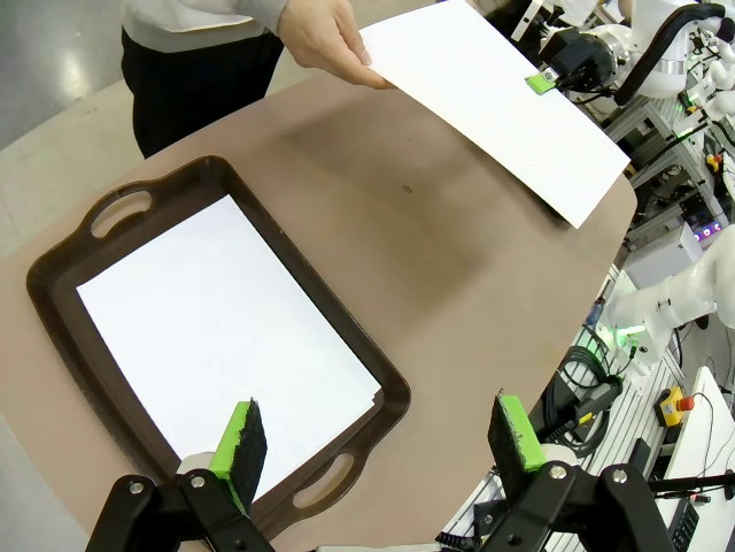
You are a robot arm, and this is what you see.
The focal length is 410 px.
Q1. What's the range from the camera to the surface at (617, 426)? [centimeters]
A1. 83.3cm.

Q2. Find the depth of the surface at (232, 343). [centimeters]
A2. 43.5cm.

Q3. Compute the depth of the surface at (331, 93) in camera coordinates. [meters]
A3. 0.606m.

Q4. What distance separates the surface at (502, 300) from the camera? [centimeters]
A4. 60.2cm.

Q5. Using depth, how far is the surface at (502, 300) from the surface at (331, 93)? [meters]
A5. 0.420m.

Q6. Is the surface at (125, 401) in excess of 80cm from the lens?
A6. Nope.

